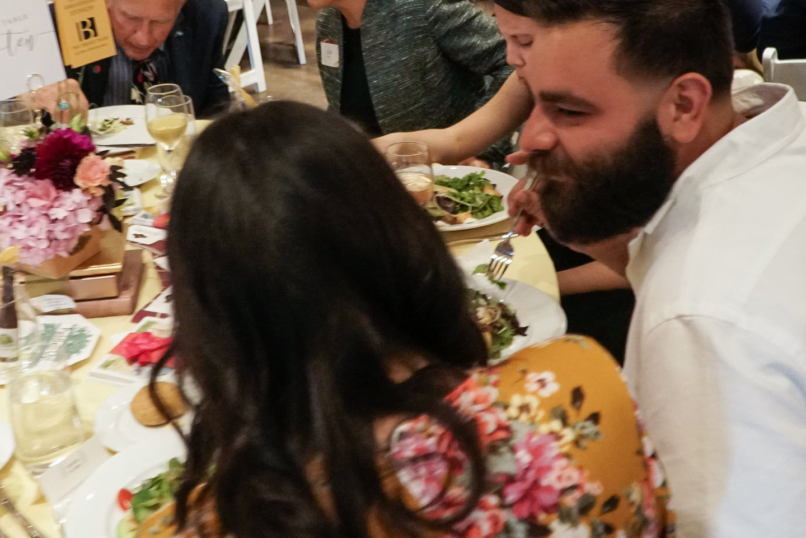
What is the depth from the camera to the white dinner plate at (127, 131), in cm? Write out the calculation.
Opposite edges: (89, 126), (145, 123)
True size across the line of sight ≈ 13.9 cm
Apparent size = √((145 - 89)² + (126 - 123)²) = 56 px
Focal length ≈ 1030 px
Distance from the camera = focal length · true size / apparent size = 1030 · 13.9 / 56 = 255.7 cm
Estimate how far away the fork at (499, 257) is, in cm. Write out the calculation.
Opposite edges: (512, 232), (492, 282)
True size across the line of sight ≈ 9.4 cm
Apparent size = √((512 - 492)² + (282 - 232)²) = 54 px
Distance from the camera = focal length · true size / apparent size = 1030 · 9.4 / 54 = 179.3 cm
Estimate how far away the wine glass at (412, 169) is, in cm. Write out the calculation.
Opposite edges: (390, 144), (426, 203)
True size across the line of sight ≈ 13.3 cm
Apparent size = √((426 - 390)² + (203 - 144)²) = 69 px
Distance from the camera = focal length · true size / apparent size = 1030 · 13.3 / 69 = 198.5 cm
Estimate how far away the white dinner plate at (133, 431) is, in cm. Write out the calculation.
Opposite edges: (94, 417), (176, 389)
True size across the line of sight ≈ 11.7 cm
Apparent size = √((176 - 94)² + (417 - 389)²) = 87 px
Distance from the camera = focal length · true size / apparent size = 1030 · 11.7 / 87 = 138.5 cm
